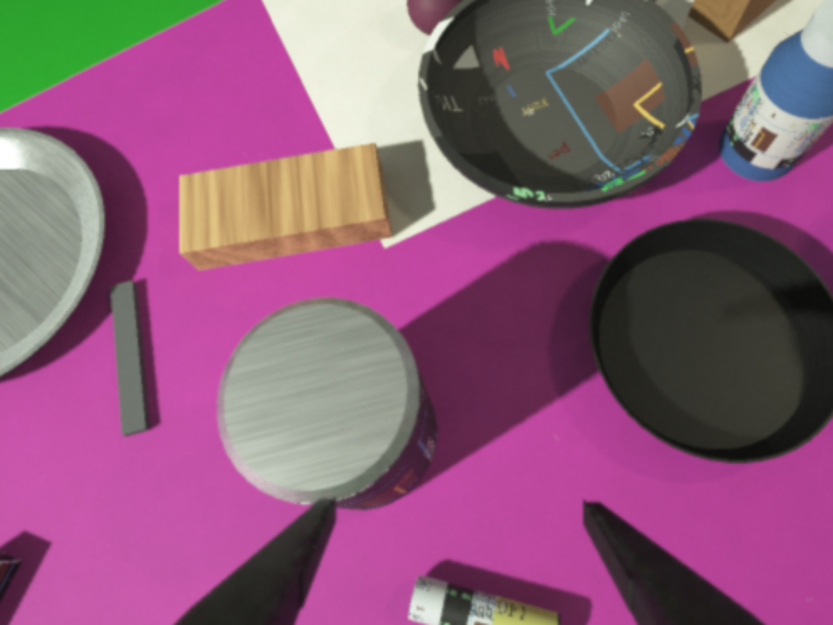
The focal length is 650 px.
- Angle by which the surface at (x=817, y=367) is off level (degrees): 69
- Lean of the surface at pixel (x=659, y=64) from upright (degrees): 35
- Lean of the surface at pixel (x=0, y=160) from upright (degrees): 58
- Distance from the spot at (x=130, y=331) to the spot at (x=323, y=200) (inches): 5.0
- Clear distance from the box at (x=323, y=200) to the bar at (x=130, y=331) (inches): 1.4
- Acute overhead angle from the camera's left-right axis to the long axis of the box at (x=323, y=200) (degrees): 8
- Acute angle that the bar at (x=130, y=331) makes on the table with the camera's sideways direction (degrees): 75
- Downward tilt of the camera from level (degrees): 72
